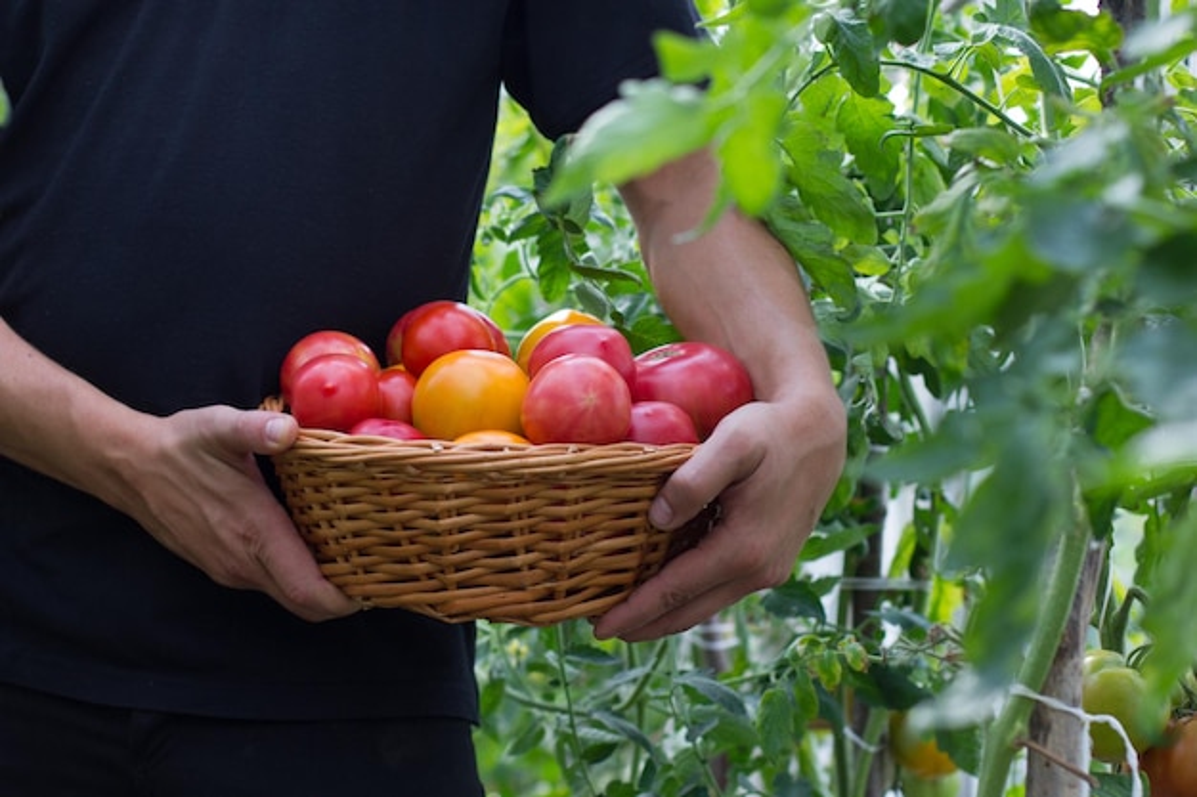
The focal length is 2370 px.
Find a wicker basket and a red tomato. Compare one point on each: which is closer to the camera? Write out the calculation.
Wicker basket: at (480, 522), depth ≈ 153.2 cm
Red tomato: at (440, 335), depth ≈ 170.7 cm
Comparison: 153.2 < 170.7
Closer to the camera: wicker basket
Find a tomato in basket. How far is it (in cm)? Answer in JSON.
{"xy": [333, 392], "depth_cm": 160.5}
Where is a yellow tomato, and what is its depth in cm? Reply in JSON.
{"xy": [469, 394], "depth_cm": 162.4}
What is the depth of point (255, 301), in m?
1.725
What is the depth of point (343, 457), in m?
1.514
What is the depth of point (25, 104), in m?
1.765
